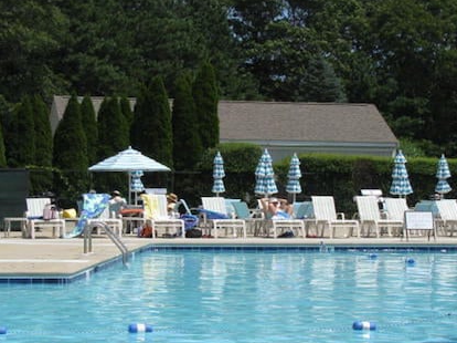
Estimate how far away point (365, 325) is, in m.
9.44
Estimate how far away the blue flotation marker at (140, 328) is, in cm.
921.9
